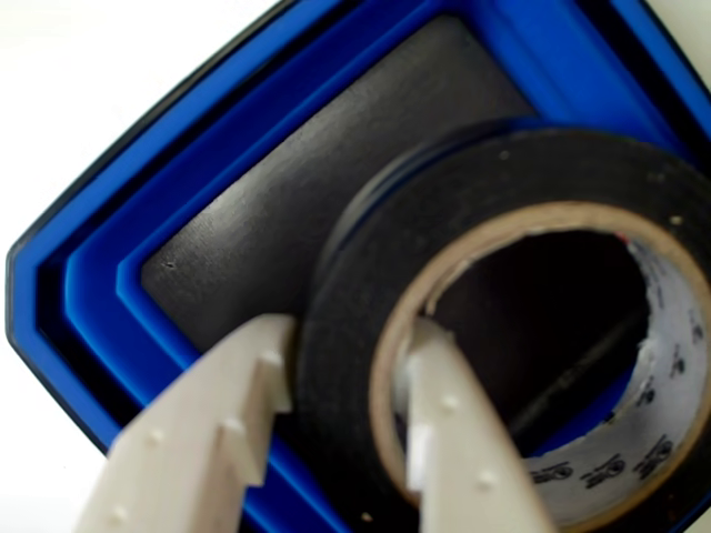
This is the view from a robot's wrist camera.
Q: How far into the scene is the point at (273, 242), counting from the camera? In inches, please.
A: The point at (273, 242) sits about 5.4 in away.
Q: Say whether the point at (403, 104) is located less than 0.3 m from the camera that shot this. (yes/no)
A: Yes.
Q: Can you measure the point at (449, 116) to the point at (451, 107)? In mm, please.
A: Just about 4 mm.
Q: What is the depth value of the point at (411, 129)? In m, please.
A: It's 0.134 m away.
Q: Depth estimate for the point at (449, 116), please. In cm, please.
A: Looks like 13.4 cm.
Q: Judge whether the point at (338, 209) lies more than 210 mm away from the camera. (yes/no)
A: No.
